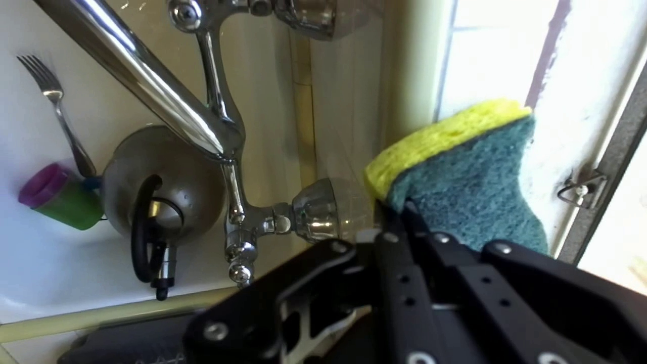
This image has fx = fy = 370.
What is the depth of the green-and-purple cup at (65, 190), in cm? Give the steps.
Real size ≈ 7.8 cm
Endpoints: (55, 219), (73, 172)
Size in pixels = √((73 − 55)² + (219 − 172)²) = 50 px
Distance from the camera = focal length × real size ÷ size in pixels = 370 × 7.8 ÷ 50 = 57.7 cm
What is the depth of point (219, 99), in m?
0.282
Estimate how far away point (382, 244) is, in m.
0.123
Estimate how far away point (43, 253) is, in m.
0.622
